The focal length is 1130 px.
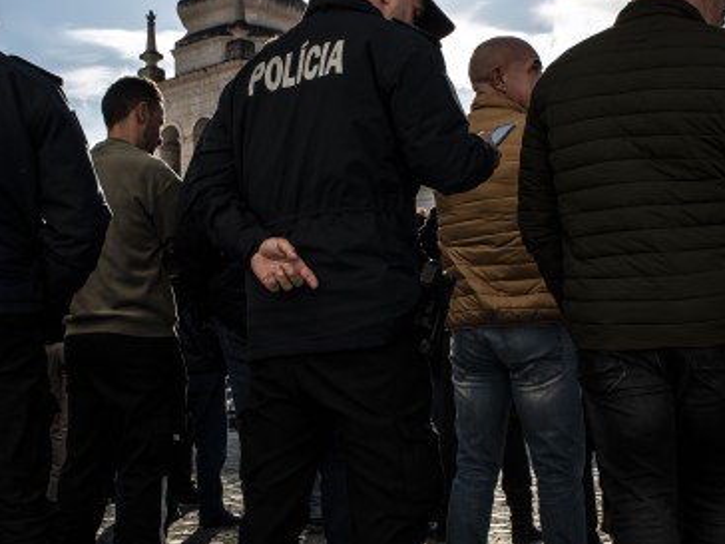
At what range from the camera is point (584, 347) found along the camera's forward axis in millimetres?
3237

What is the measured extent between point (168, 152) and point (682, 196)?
100 ft

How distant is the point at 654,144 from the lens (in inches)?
124

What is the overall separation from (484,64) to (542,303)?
1.00 meters

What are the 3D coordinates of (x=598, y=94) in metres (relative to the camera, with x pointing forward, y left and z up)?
(3.24, -0.66, 0.50)

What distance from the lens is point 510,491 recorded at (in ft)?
19.3

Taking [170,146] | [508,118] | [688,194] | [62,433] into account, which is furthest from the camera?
[170,146]

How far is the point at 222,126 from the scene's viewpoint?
3462mm

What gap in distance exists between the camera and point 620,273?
3.16 meters

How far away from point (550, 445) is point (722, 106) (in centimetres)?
146

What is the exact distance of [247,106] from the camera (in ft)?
11.2

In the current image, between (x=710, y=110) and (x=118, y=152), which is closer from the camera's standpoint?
(x=710, y=110)

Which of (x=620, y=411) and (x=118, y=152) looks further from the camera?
(x=118, y=152)

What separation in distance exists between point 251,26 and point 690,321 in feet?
105

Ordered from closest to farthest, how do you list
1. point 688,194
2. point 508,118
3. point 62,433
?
point 688,194 < point 508,118 < point 62,433

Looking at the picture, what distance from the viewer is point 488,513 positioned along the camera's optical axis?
4144 mm

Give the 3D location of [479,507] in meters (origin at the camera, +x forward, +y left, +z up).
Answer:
(4.12, -0.43, -0.86)

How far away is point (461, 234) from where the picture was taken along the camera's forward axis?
4255 mm

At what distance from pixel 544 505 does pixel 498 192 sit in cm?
115

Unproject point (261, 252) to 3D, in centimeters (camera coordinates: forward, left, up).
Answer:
(318, 28, 6)

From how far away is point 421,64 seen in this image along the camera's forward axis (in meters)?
3.22

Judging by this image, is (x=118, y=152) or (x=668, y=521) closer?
(x=668, y=521)

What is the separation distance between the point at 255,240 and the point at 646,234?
1085 millimetres
